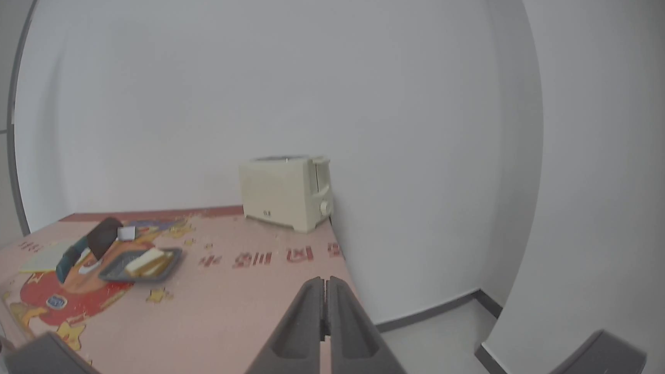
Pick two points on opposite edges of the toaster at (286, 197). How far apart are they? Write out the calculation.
True size: about 16.0 cm
Opposite edges: (285, 156), (287, 225)
Size in pixels = sqrt((287 - 285)^2 + (225 - 156)^2) = 69 px
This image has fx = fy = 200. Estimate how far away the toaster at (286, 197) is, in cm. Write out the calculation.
Depth = focal length * true size / size in pixels = 200 * 16.0 / 69 = 46.4 cm
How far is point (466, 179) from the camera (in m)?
0.757
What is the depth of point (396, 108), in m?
0.665
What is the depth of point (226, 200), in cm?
63.9
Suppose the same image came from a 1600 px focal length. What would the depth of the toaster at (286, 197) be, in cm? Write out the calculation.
Depth = focal length * true size / size in pixels = 1600 * 16.0 / 69 = 371.0 cm
